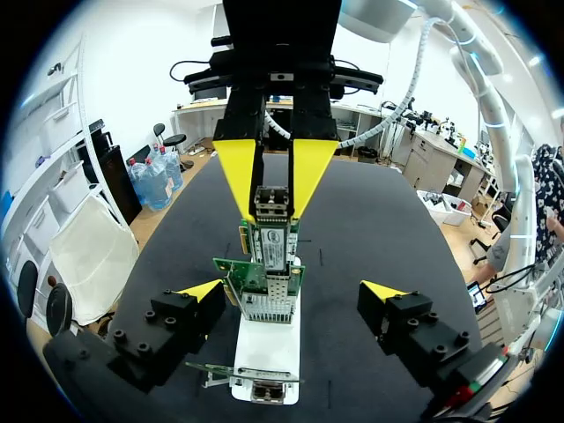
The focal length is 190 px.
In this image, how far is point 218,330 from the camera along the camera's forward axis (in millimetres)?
202

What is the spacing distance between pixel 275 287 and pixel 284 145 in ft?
8.308

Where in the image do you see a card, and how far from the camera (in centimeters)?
[269,247], 10.8 centimeters

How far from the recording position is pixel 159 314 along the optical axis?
61 millimetres

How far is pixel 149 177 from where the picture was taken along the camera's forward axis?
128.0 centimetres

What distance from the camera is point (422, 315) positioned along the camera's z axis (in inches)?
2.41

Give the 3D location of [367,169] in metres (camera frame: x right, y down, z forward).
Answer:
(0.266, -0.158, 0.586)

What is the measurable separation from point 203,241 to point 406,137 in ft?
7.627

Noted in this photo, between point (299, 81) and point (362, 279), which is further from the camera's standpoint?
point (362, 279)

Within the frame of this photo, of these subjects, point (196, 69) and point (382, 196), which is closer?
point (382, 196)

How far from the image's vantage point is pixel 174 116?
202.1 centimetres

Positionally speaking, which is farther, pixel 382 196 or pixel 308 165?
pixel 382 196

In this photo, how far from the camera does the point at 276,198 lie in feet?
0.313

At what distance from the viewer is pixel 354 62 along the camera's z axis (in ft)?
6.251

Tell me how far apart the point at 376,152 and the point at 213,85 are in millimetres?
2614

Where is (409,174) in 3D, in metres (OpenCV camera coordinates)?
(1.344, -0.459, 1.754)

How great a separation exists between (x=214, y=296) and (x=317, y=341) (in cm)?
17.9

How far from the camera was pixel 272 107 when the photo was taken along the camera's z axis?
1.923 metres
